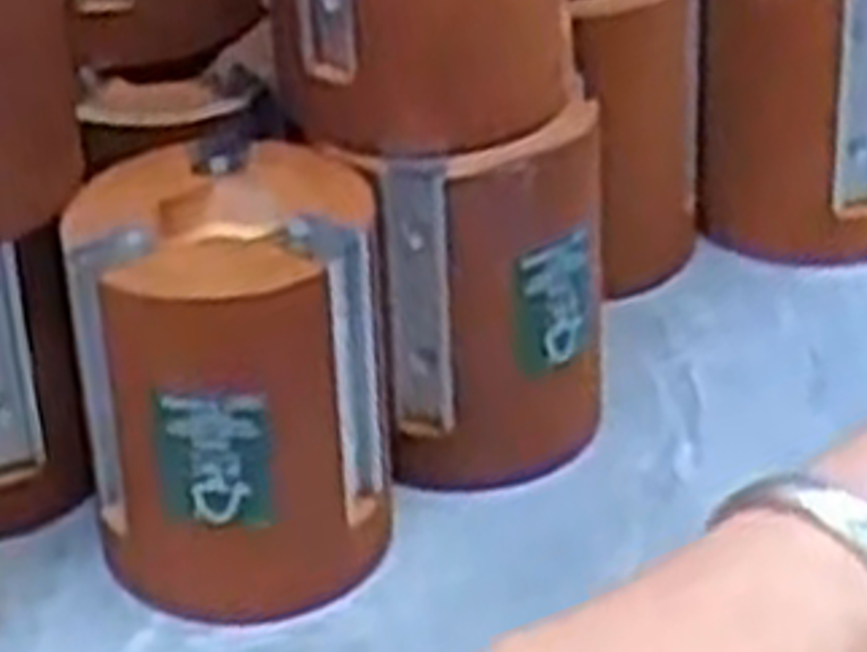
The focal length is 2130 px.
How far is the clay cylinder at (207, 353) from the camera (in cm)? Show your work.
Edge pixels: (213, 143), (241, 624)
Physical size ≈ 12.6 cm
Size in the image = √((241 − 213)² + (624 − 143)²) = 482 px
Distance = focal length × physical size ÷ size in the image = 2130 × 12.6 ÷ 482 = 55.7 cm
